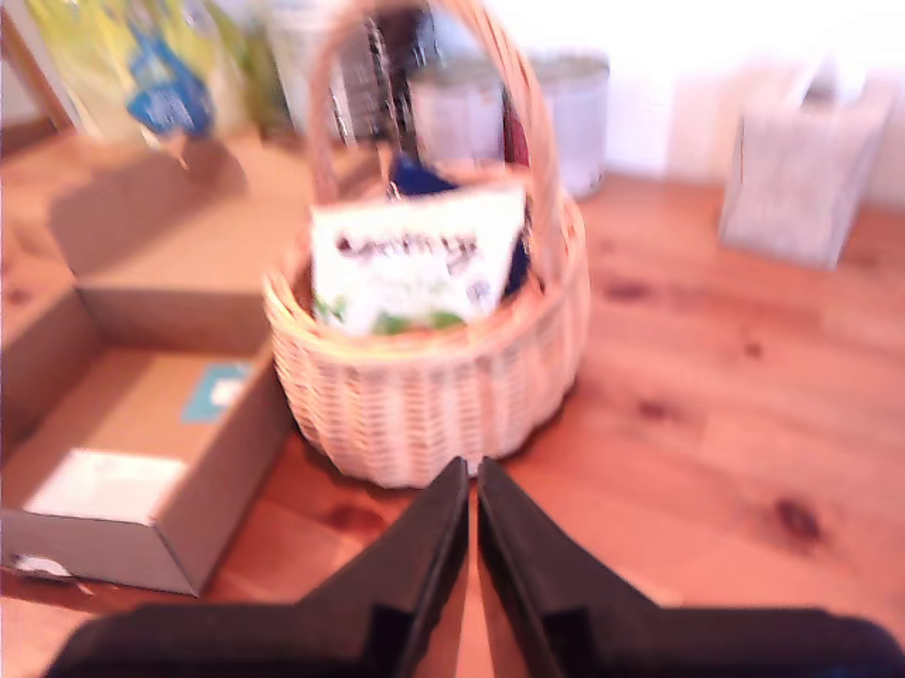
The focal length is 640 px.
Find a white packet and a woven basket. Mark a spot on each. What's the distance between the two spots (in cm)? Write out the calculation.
White packet: pixel (422, 262), depth ~ 33.8 cm
Woven basket: pixel (390, 406), depth ~ 34.2 cm
Difference in the image plane ~ 7.9 cm
Depth difference = 34.2 - 33.8 = 0.4 cm
Total distance = sqrt(difference in the image plane**2 + depth difference**2) = sqrt(7.9**2 + 0.4**2) = 7.9 cm
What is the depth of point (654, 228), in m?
0.614
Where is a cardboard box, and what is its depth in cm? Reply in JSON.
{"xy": [139, 452], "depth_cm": 44.1}
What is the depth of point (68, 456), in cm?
44.3
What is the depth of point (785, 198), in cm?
52.5
